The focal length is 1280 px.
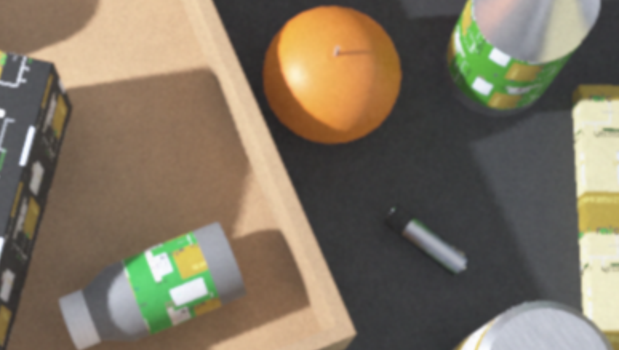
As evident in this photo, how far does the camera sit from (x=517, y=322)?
0.61 metres

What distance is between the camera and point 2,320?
679 millimetres

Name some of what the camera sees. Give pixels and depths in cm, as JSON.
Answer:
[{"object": "battery", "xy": [426, 240], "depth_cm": 72.5}, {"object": "bottle", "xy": [523, 21], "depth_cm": 63.7}]

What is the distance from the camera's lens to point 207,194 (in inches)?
28.99

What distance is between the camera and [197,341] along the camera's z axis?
0.72 meters

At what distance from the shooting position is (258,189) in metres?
0.74

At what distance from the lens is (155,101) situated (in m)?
0.75

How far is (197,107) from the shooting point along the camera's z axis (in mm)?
748
